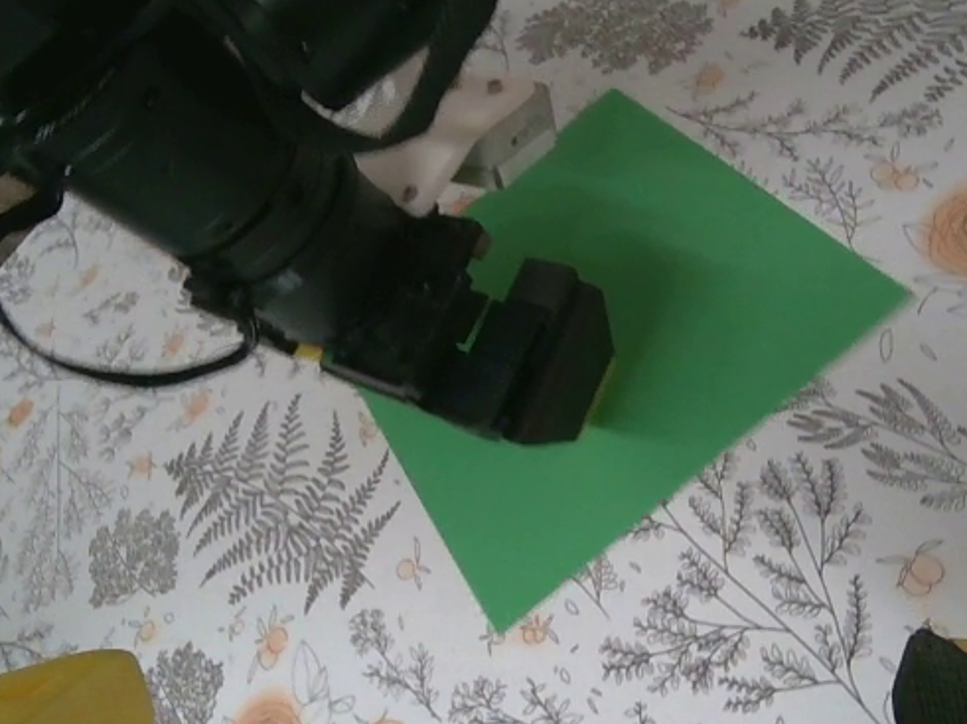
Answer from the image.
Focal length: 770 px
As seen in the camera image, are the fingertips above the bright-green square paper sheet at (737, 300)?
No.
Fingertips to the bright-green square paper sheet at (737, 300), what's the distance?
24.1 cm.
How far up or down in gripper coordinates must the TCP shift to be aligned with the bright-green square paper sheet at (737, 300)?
Down by 2.7 cm.
